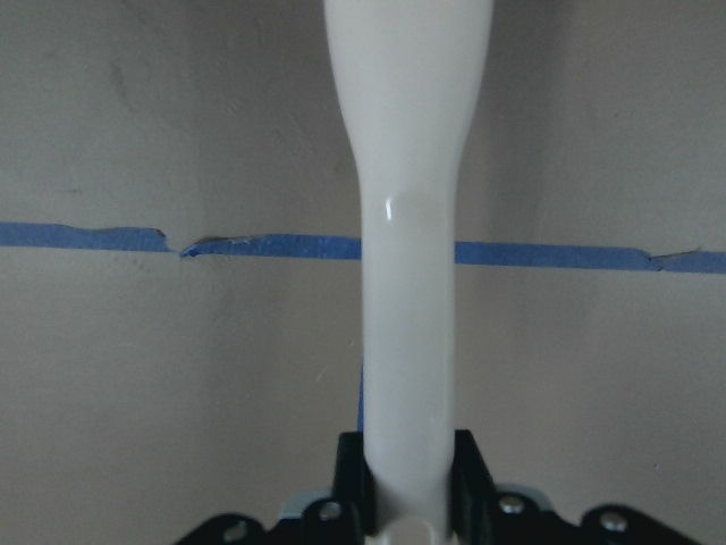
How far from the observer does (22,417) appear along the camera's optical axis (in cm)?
24.1

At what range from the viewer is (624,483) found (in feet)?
0.878

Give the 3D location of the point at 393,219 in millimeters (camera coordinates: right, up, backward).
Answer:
(7, 13, -128)

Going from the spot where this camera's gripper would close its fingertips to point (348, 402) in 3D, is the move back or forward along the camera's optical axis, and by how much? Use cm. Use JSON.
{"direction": "forward", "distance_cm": 8.0}

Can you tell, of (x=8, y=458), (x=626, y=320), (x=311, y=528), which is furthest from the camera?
(x=8, y=458)

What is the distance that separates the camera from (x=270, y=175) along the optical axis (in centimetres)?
19.0

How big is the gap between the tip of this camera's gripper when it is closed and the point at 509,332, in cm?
8.6

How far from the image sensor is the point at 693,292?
0.215 metres

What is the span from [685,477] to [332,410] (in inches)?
7.25

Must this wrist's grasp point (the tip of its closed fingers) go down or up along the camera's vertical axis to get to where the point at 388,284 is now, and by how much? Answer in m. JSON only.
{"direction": "up", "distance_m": 0.055}

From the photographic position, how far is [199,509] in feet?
0.893

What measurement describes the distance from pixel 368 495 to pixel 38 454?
0.651 feet

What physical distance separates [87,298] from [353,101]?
146 mm

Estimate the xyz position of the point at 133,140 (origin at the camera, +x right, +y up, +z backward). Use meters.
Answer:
(-0.080, 0.047, -0.183)

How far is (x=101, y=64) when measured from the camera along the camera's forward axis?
171 mm

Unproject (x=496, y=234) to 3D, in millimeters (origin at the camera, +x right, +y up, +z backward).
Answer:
(50, 15, -201)

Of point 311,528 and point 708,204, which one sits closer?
point 311,528

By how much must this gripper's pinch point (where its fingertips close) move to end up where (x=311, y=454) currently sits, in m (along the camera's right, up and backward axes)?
(-0.038, -0.030, -0.095)

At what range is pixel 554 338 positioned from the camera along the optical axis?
225 mm

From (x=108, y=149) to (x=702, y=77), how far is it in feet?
0.672

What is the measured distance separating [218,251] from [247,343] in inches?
1.72

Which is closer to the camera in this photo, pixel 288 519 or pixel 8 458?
pixel 288 519

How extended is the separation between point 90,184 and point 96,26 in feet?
0.177

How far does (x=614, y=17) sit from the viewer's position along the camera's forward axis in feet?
0.547

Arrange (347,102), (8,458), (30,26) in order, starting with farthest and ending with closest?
(8,458) > (30,26) > (347,102)

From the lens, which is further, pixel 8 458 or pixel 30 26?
pixel 8 458

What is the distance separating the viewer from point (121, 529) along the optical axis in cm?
27.9
